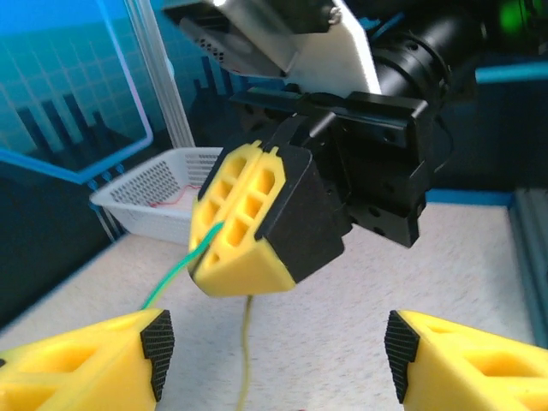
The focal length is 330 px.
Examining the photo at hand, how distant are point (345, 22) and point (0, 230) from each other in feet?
2.078

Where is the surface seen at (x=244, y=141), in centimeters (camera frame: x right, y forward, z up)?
(-1.3, 15.1, 2.9)

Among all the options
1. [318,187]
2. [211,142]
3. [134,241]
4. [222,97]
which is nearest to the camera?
[318,187]

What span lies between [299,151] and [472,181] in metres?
0.617

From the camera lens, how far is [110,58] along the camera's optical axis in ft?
2.230

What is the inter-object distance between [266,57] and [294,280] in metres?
0.088

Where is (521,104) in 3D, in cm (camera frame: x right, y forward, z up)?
(39.7, 52.9, 16.1)

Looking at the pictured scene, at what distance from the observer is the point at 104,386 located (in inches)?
2.41

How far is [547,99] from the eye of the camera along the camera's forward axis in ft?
1.675

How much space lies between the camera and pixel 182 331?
45.8 cm

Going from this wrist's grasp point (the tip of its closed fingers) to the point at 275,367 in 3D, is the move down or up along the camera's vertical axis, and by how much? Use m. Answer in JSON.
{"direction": "down", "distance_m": 0.155}

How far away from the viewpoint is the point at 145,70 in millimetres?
761

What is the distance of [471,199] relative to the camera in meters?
0.611

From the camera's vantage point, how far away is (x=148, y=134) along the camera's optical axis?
0.783 meters

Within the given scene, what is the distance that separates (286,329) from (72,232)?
1.531 feet

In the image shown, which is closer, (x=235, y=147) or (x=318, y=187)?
(x=318, y=187)

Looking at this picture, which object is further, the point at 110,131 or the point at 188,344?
the point at 110,131

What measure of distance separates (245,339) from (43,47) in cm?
59.0

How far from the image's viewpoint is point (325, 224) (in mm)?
141

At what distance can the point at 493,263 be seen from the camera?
0.458 metres

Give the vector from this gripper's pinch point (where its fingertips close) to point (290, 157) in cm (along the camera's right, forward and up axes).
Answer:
(0.5, 3.6, 5.3)

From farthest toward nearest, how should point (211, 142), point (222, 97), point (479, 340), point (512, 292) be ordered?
point (211, 142) > point (222, 97) > point (512, 292) > point (479, 340)

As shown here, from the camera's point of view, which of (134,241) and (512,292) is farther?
(134,241)

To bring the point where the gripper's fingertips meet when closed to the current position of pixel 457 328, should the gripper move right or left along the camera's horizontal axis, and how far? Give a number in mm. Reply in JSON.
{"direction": "right", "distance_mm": 42}

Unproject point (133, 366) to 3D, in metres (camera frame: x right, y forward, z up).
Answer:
(-0.031, 0.072, -0.036)

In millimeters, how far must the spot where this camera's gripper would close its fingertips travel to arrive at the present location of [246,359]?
346

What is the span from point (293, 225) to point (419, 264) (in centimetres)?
41.8
